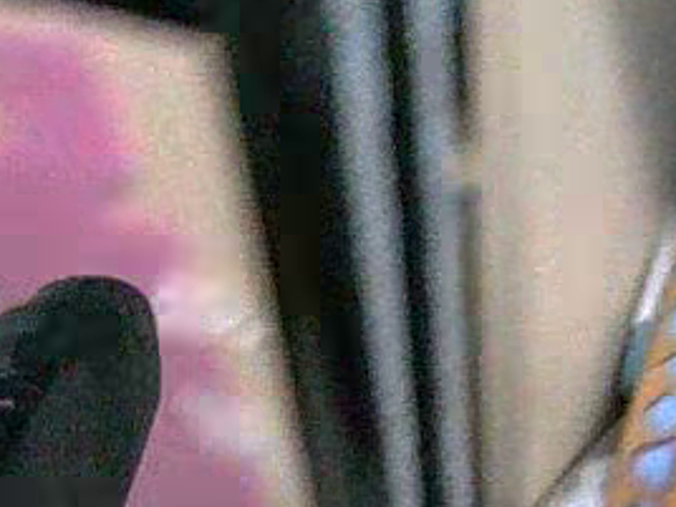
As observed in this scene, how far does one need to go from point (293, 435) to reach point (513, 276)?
14.5 centimetres

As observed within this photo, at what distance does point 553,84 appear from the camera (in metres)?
0.449

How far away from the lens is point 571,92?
0.468 metres

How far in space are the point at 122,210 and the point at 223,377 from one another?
80 millimetres

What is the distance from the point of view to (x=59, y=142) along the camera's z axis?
0.356 meters

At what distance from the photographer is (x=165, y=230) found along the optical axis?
35.7 cm

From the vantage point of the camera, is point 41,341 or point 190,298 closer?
point 41,341

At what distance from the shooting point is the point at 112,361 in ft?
0.290

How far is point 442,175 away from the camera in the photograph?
1.108 ft

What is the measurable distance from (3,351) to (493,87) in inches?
14.47

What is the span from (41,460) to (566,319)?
0.492m

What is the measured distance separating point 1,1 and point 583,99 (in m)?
0.270

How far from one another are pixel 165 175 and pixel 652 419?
38.2cm

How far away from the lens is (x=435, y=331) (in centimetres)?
37.2

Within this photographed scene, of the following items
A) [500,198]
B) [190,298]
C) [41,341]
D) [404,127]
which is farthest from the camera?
[500,198]

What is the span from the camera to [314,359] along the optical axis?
1.180ft

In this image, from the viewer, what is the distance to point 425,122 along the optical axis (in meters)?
0.319

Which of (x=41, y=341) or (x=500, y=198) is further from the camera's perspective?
(x=500, y=198)

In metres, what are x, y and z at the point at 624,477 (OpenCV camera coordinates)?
(0.168, 0.132, 0.590)

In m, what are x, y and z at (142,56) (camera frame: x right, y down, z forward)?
(-0.057, -0.057, 0.307)

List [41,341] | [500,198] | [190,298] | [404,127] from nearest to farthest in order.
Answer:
1. [41,341]
2. [404,127]
3. [190,298]
4. [500,198]

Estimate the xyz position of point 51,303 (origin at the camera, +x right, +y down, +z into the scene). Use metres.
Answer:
(-0.024, 0.004, 0.089)
